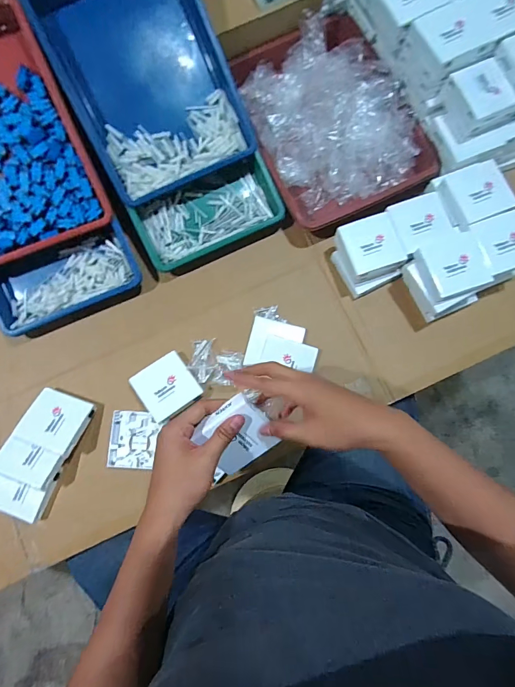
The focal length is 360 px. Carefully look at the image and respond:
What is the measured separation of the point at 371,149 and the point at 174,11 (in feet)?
1.22

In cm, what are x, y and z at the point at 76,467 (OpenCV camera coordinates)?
(-28.7, 19.7, 56.6)

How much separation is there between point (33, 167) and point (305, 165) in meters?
0.44

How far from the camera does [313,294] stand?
0.64 metres

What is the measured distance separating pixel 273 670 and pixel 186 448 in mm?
213

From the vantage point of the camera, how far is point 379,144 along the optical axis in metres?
0.63

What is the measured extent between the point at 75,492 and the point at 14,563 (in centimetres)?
13.0

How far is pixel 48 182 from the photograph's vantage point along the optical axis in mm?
569

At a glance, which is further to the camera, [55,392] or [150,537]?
[55,392]

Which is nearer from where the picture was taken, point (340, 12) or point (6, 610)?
point (340, 12)

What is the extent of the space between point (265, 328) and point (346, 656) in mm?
437

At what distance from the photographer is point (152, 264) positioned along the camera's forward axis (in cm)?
61.8

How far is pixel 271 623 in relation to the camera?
0.848 ft

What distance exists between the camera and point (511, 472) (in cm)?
129.7

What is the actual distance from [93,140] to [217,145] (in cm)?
19.1

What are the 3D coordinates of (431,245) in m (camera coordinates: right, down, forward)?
(0.266, -0.149, 0.566)

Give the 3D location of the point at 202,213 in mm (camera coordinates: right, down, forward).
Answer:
(-95, -225, 632)

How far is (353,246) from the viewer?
57.4 centimetres

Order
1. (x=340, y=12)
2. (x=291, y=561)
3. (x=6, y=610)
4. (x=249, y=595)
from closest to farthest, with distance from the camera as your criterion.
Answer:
1. (x=249, y=595)
2. (x=291, y=561)
3. (x=340, y=12)
4. (x=6, y=610)

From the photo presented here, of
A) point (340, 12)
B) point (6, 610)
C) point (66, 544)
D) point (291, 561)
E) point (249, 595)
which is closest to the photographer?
point (249, 595)

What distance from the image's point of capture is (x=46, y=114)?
55.1 centimetres

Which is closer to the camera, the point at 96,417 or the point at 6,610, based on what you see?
the point at 96,417

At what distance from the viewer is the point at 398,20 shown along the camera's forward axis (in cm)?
55.1
